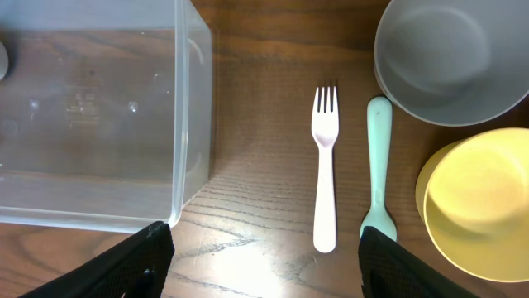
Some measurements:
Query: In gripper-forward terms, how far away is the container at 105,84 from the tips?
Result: Roughly 216 millimetres
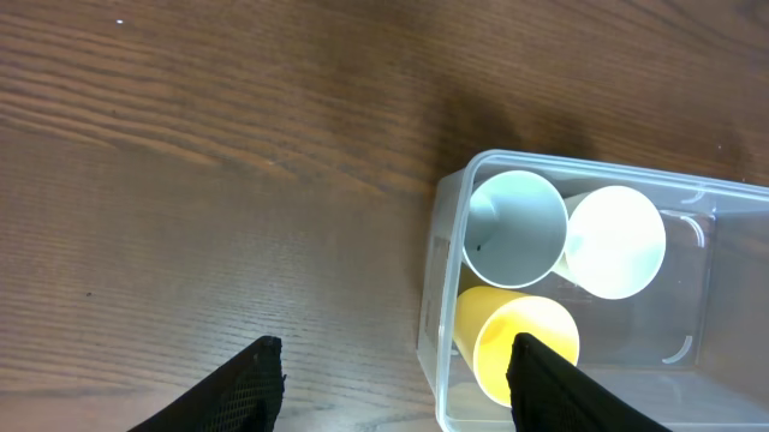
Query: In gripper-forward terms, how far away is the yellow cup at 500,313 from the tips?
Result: Roughly 138 millimetres
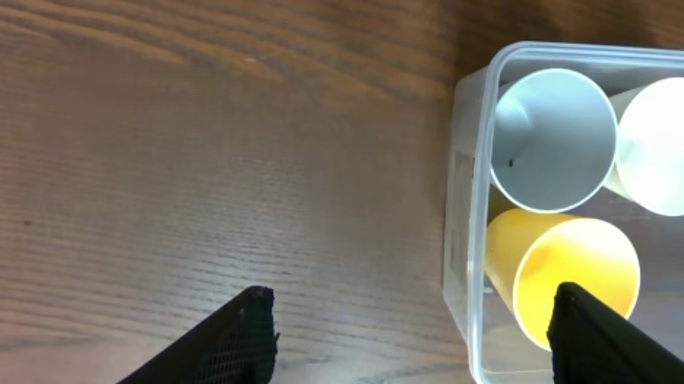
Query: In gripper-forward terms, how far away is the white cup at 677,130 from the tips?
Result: Roughly 184 millimetres
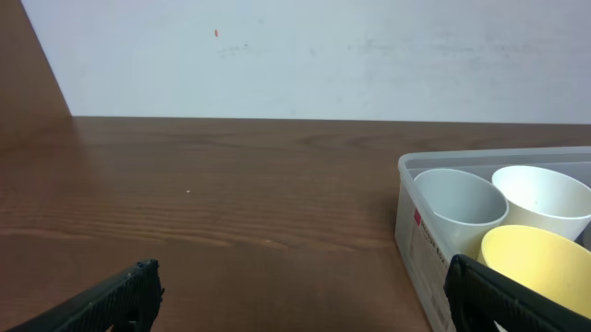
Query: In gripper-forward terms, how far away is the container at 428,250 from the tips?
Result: Roughly 102 millimetres
